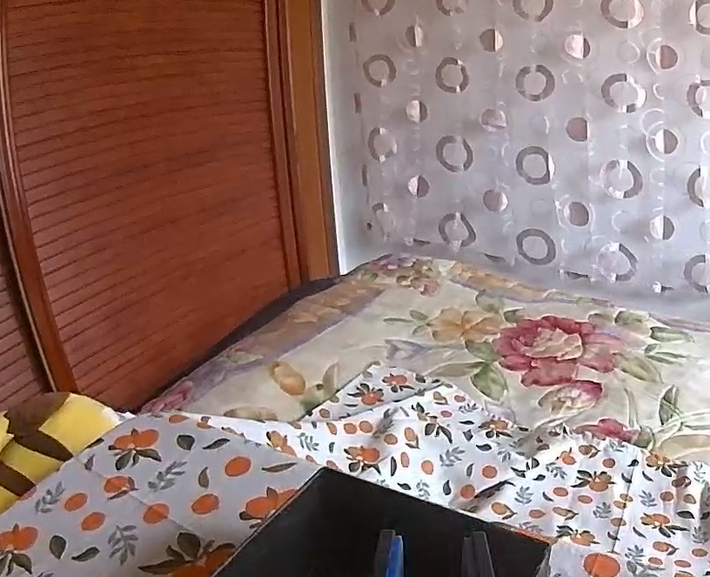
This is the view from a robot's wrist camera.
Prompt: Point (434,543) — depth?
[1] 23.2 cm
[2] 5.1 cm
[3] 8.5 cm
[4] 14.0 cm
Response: [1] 23.2 cm

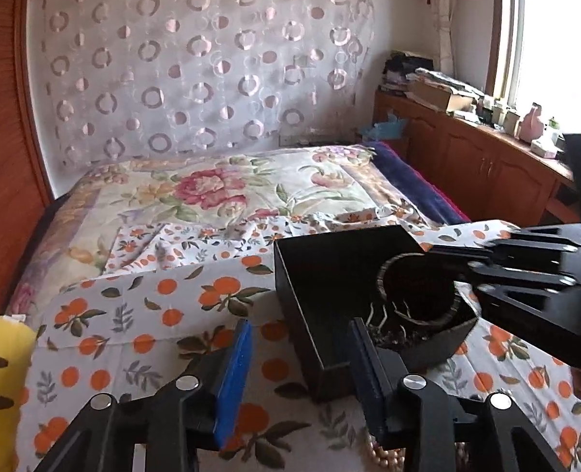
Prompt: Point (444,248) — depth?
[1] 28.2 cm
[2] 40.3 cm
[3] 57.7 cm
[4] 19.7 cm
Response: [4] 19.7 cm

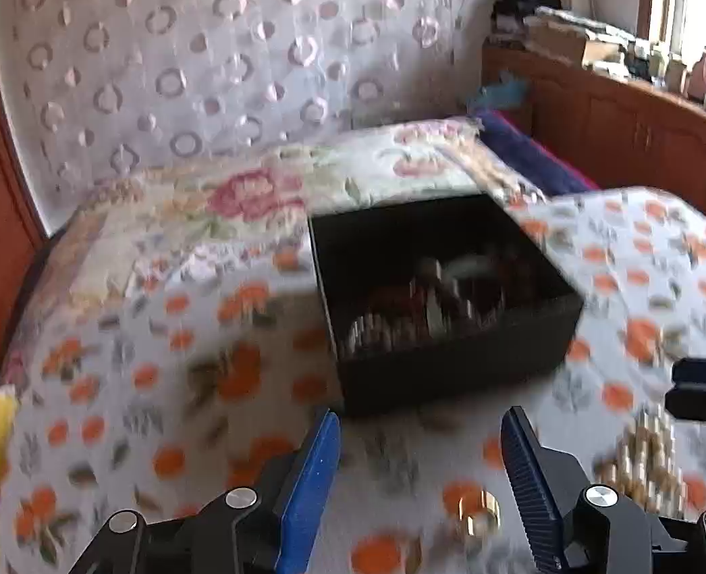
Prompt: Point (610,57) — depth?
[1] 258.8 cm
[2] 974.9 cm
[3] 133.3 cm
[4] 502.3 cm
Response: [3] 133.3 cm

